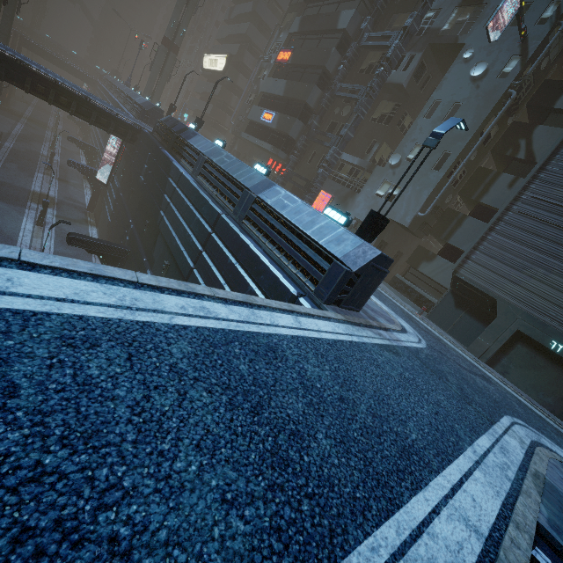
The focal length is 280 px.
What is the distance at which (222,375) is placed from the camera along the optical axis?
3.28 metres

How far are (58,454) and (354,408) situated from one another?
3523 mm

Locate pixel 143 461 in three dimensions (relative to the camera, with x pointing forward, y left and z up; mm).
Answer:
(2062, 1009, -1318)

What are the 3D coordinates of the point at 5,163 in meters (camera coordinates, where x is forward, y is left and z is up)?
(32.19, 31.53, 13.53)

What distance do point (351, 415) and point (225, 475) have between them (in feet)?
7.34

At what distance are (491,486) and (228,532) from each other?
4.57m

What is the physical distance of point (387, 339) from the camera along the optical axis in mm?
8336

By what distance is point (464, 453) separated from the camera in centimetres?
482

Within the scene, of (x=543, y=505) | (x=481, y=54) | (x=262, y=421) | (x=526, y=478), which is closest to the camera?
(x=262, y=421)

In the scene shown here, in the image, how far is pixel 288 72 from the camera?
92.3 ft

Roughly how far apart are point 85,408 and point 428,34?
97.5 feet

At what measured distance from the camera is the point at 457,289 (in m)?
15.6

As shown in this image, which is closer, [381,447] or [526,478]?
[381,447]

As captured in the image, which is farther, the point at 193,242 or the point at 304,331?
the point at 193,242

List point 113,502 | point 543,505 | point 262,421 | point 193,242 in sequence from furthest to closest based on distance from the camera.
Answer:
point 193,242, point 543,505, point 262,421, point 113,502

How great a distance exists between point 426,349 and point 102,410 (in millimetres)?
10088

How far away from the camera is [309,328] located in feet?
19.2

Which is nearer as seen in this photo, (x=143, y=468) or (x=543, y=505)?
(x=143, y=468)

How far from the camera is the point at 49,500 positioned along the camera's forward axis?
1.63 metres

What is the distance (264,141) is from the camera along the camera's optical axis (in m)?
28.8

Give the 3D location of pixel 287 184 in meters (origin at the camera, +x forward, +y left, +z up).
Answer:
(29.08, -0.59, 10.04)

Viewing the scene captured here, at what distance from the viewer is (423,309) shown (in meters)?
15.6

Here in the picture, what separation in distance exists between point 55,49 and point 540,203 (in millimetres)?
116593
